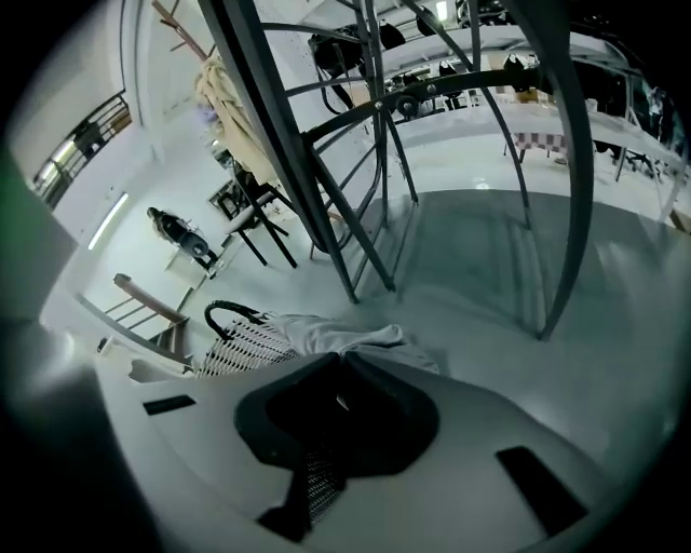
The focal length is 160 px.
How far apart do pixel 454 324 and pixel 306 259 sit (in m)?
0.88

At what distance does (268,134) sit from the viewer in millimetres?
150

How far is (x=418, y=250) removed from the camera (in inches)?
25.55

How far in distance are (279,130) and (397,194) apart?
3.216ft

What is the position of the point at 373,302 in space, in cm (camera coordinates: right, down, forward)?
(10.7, 11.6, 61.8)

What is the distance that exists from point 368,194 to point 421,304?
417mm

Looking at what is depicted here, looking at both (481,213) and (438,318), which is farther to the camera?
(481,213)

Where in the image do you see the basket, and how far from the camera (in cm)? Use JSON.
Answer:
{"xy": [243, 339], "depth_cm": 26.6}

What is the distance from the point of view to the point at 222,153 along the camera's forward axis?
2799mm

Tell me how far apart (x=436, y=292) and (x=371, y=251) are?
1.100ft

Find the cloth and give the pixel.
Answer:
(347, 335)

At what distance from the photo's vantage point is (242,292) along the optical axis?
4.280 ft

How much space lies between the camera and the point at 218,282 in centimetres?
191.1

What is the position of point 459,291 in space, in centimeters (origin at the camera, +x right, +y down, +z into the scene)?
(37.9, 6.0, 47.5)

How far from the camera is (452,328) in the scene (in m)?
0.42

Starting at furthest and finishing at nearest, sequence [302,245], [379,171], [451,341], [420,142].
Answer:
[302,245] → [420,142] → [379,171] → [451,341]

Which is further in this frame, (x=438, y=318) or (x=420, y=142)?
(x=420, y=142)

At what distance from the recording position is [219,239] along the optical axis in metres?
3.10

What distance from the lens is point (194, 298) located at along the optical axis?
233.3cm
